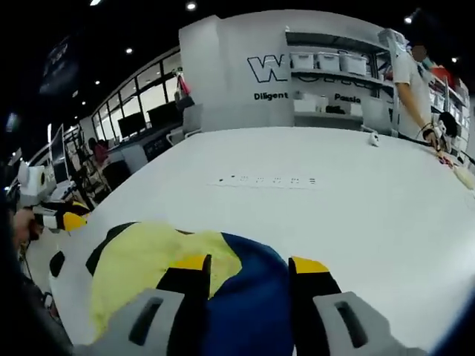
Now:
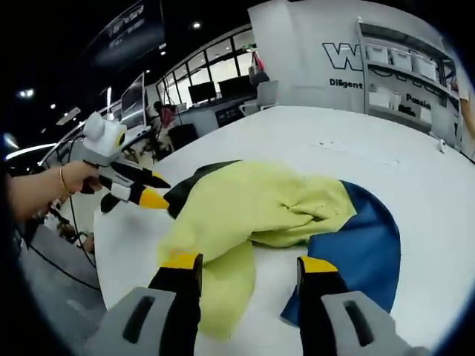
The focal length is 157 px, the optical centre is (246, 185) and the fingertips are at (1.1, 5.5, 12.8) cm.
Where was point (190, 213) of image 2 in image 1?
[99, 287]
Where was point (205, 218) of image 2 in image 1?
[108, 291]
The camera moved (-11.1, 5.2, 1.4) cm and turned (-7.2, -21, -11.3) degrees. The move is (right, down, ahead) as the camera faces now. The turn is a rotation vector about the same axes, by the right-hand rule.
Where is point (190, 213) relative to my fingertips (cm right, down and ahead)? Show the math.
Match in image 1: (99, 287)
Lens distortion: too large to triangulate
Estimated depth ≈ 18.8 cm
Right of the camera ≈ -7.1 cm
Down from the camera ≈ 3.6 cm
From the fingertips = (right, down, depth) − fingertips = (-7.1, 3.6, 18.8) − (1.1, 5.5, 12.8) = (-8.2, -1.9, 6.0) cm
Between the fingers? no
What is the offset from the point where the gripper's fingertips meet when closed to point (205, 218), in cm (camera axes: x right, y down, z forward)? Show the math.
Match in image 1: (108, 291)
Lens distortion: too large to triangulate
Estimated depth ≈ 17.6 cm
Right of the camera = (x − centre x) × depth / focal length = (205 − 246) × 17.6 / 157 = -4.6 cm
Down from the camera = (y − centre y) × depth / focal length = (218 − 185) × 17.6 / 157 = 3.7 cm
From the fingertips = (right, down, depth) − fingertips = (-4.6, 3.7, 17.6) − (1.1, 5.5, 12.8) = (-5.7, -1.8, 4.8) cm
Between the fingers? no
